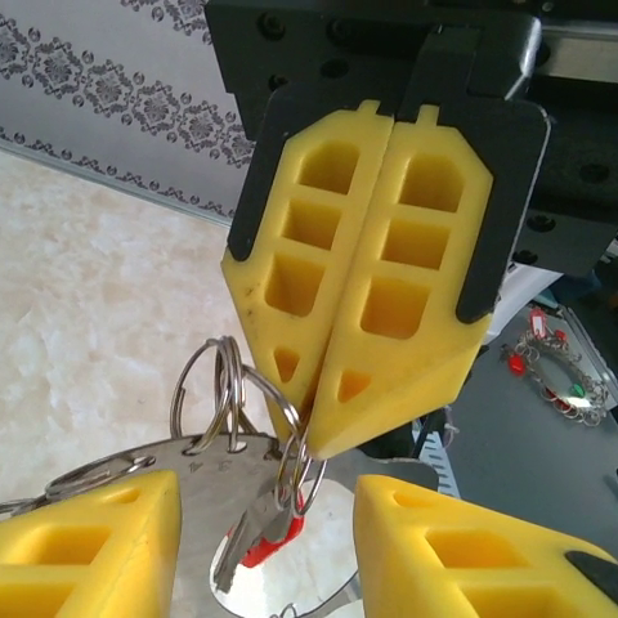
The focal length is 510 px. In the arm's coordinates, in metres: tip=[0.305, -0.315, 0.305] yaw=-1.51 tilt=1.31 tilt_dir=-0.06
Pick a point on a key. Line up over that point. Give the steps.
Key: pixel (271, 538)
Spot straight below the gripper: (224, 544)
Error right in the picture ≈ 0.009 m
Error up in the picture ≈ 0.002 m
Picture right, in the arm's axes = (cos(yaw), sin(yaw)) = (cos(-1.51), sin(-1.51)) = (0.061, -0.998)
Picture up, in the arm's axes = (-sin(yaw), cos(yaw)) = (0.998, 0.061)
Move = error right × picture right + error up × picture up = 0.009 × (0.061, -0.998) + 0.002 × (0.998, 0.061) = (0.003, -0.009) m
Goal = tip + move = (0.305, -0.315) + (0.003, -0.009) = (0.308, -0.324) m
Length of the move = √(0.003² + (-0.009)²) = 0.009 m
Lined up already (within 0.02 m)? 0.009 < 0.02, so yes
